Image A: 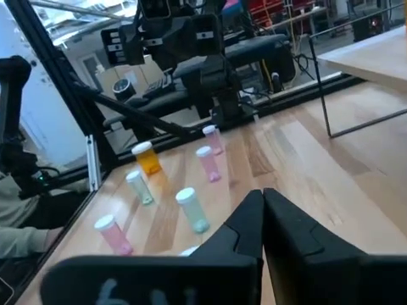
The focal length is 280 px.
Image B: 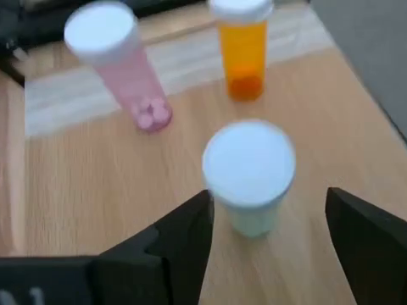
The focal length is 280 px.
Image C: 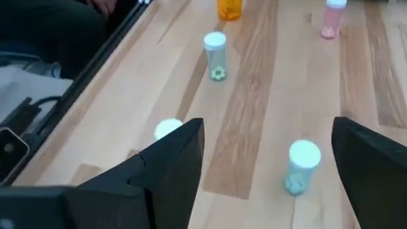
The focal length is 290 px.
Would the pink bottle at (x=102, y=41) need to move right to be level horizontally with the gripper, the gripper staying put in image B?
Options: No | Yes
Yes
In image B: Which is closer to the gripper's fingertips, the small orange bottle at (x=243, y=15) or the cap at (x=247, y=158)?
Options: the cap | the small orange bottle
the cap
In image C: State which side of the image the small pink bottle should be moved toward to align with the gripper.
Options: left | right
left
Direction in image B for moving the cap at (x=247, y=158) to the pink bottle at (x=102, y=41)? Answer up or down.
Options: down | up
up
